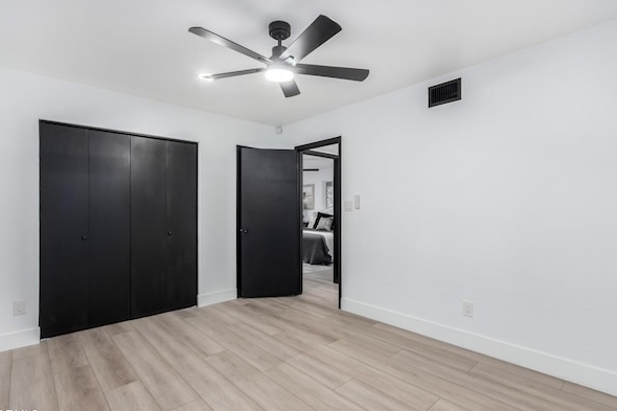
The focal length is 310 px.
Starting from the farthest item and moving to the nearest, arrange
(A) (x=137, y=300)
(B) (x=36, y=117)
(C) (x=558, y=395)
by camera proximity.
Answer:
(A) (x=137, y=300)
(B) (x=36, y=117)
(C) (x=558, y=395)

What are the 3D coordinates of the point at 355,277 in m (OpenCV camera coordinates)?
(0.55, 0.86, 3.64)

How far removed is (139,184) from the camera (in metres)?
3.33

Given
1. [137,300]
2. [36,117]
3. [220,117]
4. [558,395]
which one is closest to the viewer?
[558,395]

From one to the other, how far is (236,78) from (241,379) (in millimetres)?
2590

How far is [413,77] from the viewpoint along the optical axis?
3.00 m

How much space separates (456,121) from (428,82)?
1.69 ft

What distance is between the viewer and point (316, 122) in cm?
417

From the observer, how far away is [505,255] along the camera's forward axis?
8.37ft

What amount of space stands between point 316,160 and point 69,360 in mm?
6501

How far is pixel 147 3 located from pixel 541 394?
3.54 m

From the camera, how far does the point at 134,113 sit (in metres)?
3.36

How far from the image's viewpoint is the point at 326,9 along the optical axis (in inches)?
76.6

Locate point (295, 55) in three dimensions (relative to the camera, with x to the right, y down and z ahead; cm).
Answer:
(-9, -99, 205)

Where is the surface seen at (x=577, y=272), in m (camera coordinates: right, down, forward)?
(1.92, 0.48, 2.23)

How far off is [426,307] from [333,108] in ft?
8.32

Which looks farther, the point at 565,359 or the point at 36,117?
the point at 36,117

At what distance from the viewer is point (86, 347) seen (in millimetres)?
2595

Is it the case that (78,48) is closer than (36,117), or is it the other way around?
(78,48)

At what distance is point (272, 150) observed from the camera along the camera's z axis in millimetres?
4284

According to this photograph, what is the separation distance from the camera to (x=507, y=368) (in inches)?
94.2

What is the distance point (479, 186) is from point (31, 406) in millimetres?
3613
